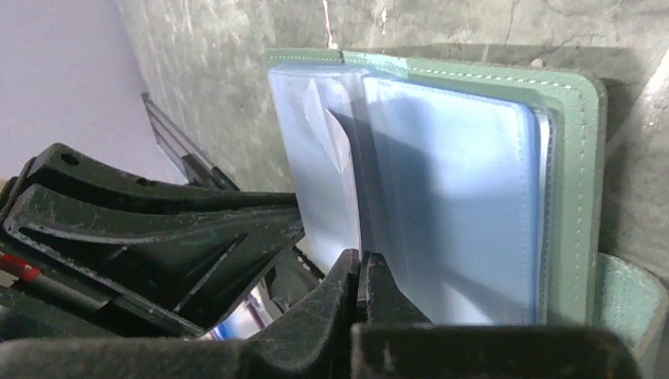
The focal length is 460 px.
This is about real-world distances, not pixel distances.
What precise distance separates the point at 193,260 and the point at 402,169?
0.404 ft

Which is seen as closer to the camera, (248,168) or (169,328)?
(169,328)

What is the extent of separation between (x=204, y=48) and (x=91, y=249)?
16.7 centimetres

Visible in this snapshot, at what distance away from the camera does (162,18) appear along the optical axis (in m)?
0.396

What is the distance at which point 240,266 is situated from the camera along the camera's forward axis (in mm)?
232

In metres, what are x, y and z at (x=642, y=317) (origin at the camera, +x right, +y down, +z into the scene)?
(0.066, 0.028, 0.091)

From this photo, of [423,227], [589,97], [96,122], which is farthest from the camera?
[96,122]

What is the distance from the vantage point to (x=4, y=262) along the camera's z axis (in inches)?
7.40

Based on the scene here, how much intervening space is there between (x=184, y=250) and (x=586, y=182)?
0.178 metres

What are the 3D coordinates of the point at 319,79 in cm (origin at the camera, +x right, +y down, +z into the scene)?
(-0.5, -3.9, 16.6)

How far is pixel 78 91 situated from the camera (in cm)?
60.6

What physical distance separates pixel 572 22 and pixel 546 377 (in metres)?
0.081

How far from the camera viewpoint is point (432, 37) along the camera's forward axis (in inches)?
4.89

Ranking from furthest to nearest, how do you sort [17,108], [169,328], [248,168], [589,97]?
[17,108] > [248,168] > [169,328] > [589,97]

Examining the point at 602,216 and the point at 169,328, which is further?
the point at 169,328

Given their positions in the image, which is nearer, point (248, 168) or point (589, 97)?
point (589, 97)

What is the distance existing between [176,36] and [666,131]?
37.0 centimetres

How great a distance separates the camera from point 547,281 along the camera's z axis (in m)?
0.105

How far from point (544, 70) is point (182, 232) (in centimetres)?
16.7

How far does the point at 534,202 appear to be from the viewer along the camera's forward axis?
0.101 metres

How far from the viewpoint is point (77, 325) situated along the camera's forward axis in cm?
20.5

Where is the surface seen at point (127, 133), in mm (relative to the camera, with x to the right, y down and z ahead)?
(-277, -74, 653)

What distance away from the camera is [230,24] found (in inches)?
10.30
